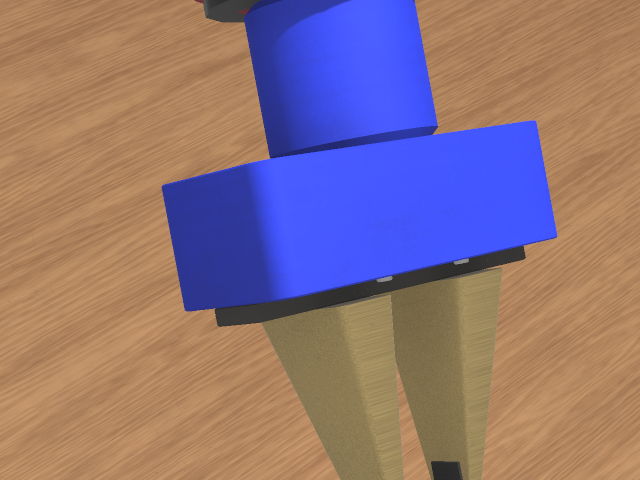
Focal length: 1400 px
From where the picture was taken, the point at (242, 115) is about 190 centimeters away.
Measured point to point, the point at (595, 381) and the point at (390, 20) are 136 centimeters apart.
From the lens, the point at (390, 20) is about 44 centimeters away.
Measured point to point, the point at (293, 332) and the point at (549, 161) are 157 centimeters apart.
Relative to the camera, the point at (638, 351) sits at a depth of 179 centimeters.
